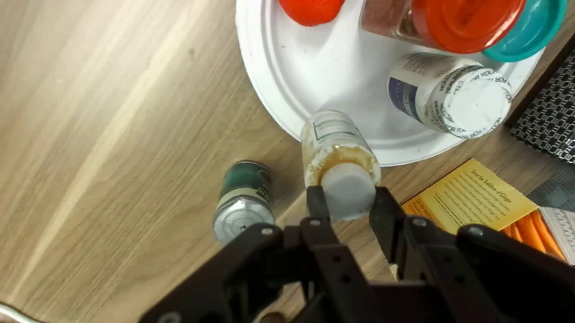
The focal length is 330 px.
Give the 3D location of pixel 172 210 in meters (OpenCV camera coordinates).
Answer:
(-0.106, 0.043, 0.300)

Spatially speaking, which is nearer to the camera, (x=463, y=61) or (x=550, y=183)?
(x=463, y=61)

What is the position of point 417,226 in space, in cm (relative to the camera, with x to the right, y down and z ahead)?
(4.8, 2.4, 12.4)

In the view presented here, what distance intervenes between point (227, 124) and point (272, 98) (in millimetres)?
49

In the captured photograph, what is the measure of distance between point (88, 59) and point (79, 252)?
0.186 metres

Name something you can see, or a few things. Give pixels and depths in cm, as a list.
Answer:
- pale bottle [337,130]: 19.7 cm
- white plate [324,76]: 25.3 cm
- smaller-looking white bottle [448,93]: 17.9 cm

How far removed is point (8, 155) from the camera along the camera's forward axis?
27.1cm

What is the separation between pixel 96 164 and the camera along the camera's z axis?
10.92 inches

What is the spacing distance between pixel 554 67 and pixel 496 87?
124mm

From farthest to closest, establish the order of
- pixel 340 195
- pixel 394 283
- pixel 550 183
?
pixel 550 183 → pixel 340 195 → pixel 394 283

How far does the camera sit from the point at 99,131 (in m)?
0.265

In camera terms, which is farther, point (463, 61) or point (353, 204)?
point (463, 61)

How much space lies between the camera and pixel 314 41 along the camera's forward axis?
0.242m

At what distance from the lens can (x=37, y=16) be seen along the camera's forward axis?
0.229 m

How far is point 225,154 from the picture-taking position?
0.279 meters

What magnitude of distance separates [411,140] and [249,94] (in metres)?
0.134

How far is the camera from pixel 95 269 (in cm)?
32.5

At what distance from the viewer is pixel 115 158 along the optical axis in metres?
0.276
